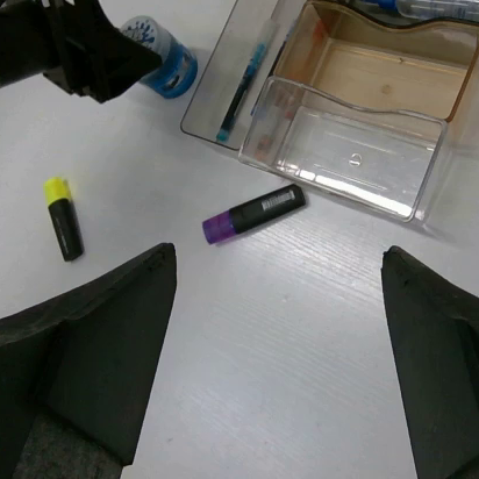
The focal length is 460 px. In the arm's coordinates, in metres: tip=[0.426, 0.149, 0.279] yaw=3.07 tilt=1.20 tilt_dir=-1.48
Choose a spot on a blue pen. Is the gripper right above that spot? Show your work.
Blue pen: at (270, 26)
Going straight down, the gripper lands at: (405, 304)
Offset right in the image ≈ -0.122 m
Offset up in the image ≈ 0.296 m
Image right, in the arm's axes = (cos(yaw), sin(yaw)) = (cos(3.07), sin(3.07)) = (-0.997, 0.072)
Image up, in the arm's axes = (-sin(yaw), cos(yaw)) = (-0.072, -0.997)
Move = offset right × image right + offset up × image up = -0.122 × (-0.997, 0.072) + 0.296 × (-0.072, -0.997) = (0.100, -0.304) m
New position = tip + move = (0.426, 0.149) + (0.100, -0.304) = (0.526, -0.155) m
Length of the move = √(0.100² + (-0.304)²) = 0.320 m
Lined up (within 0.02 m)? 0.320 ≥ 0.02, so no
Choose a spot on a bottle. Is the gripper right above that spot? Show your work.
Bottle: at (420, 1)
Going straight down, the gripper lands at: (405, 304)
Offset right in the image ≈ 0.036 m
Offset up in the image ≈ 0.262 m
Image right, in the arm's axes = (cos(yaw), sin(yaw)) = (cos(3.07), sin(3.07)) = (-0.997, 0.072)
Image up, in the arm's axes = (-sin(yaw), cos(yaw)) = (-0.072, -0.997)
Move = offset right × image right + offset up × image up = 0.036 × (-0.997, 0.072) + 0.262 × (-0.072, -0.997) = (-0.055, -0.259) m
New position = tip + move = (0.426, 0.149) + (-0.055, -0.259) = (0.371, -0.110) m
Length of the move = √((-0.055)² + (-0.259)²) = 0.265 m
Lined up (within 0.02 m)? 0.265 ≥ 0.02, so no
